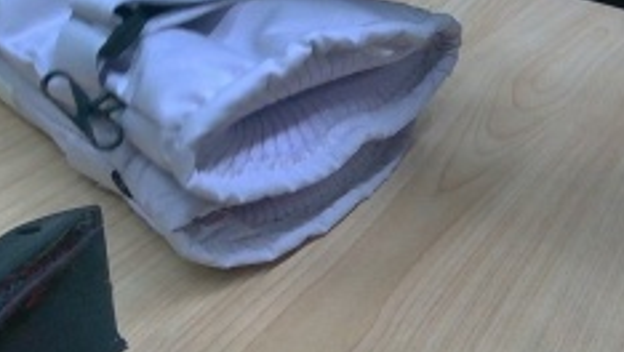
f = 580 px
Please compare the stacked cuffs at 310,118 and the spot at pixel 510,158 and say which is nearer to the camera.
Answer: the stacked cuffs at 310,118
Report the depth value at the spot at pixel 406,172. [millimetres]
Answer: about 217 millimetres
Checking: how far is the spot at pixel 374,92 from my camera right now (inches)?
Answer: about 7.3 inches
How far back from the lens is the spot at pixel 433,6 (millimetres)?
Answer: about 355 millimetres
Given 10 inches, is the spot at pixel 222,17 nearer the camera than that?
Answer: yes
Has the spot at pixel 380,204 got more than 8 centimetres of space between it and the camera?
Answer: yes
